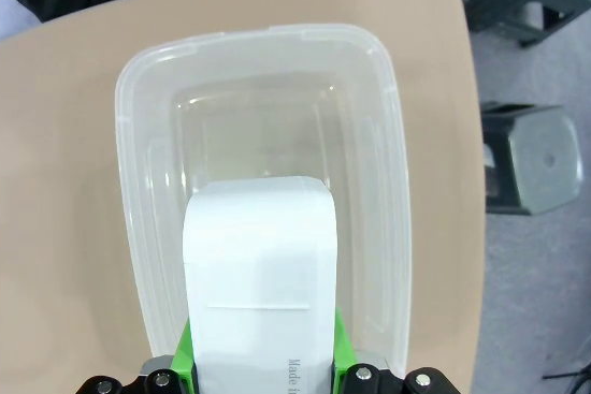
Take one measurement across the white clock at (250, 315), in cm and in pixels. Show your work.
Real size ≈ 4.2 cm
Edge pixels: (188, 315), (334, 315)
Size in the image = 334 - 188 = 146 px
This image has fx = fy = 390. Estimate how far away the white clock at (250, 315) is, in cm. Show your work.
Distance = focal length * real size / size in the image = 390 * 4.2 / 146 = 11.2 cm
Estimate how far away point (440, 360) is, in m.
0.411
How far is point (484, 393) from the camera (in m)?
1.389
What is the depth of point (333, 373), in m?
0.116
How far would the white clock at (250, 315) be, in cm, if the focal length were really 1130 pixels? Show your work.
Distance = focal length * real size / size in the image = 1130 * 4.2 / 146 = 32.5 cm
